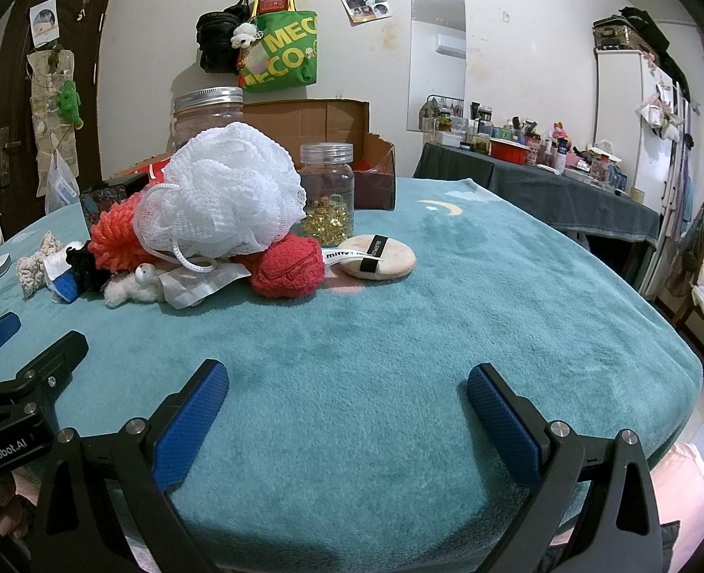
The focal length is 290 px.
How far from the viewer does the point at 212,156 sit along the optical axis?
12.2cm

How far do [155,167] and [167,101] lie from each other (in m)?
1.176

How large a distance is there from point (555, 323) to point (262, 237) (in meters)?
0.169

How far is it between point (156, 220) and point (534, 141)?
1.347 meters

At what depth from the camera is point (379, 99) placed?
115.5 centimetres

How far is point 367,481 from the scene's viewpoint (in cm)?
7.3

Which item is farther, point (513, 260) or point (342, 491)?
point (513, 260)

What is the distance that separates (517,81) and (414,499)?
1.766 m

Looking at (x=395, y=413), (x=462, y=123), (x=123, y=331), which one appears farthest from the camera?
(x=462, y=123)

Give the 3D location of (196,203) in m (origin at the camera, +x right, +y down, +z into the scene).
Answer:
(-0.071, -0.038, 0.115)

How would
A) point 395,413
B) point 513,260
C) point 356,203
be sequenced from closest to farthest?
point 395,413 < point 513,260 < point 356,203

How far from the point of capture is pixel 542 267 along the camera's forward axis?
7.97 inches

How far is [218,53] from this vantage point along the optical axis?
82.7 centimetres

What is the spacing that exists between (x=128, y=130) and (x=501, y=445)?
1.831m

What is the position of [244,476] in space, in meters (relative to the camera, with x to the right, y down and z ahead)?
(-0.033, 0.058, 0.071)

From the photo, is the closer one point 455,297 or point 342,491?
point 342,491

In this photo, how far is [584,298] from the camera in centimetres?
16.3

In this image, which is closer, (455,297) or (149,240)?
(149,240)

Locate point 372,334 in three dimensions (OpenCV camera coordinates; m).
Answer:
(0.010, 0.022, 0.134)

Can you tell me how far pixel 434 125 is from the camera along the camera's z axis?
1.210 m

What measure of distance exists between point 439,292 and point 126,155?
1.773m

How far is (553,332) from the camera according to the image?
0.435 ft

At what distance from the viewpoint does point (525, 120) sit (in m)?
1.101
